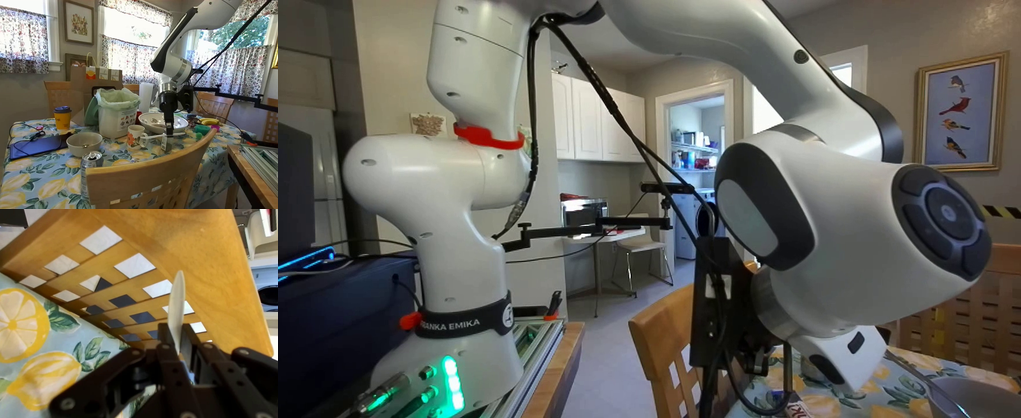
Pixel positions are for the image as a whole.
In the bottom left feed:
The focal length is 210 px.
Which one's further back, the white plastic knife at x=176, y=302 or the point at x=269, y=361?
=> The white plastic knife at x=176, y=302
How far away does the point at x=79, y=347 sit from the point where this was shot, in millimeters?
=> 296 millimeters
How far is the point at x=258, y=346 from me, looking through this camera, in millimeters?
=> 371 millimeters
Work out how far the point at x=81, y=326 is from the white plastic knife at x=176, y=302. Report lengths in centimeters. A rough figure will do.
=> 18 centimeters
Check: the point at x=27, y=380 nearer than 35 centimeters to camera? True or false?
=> True
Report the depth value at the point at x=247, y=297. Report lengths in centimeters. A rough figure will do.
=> 28 centimeters
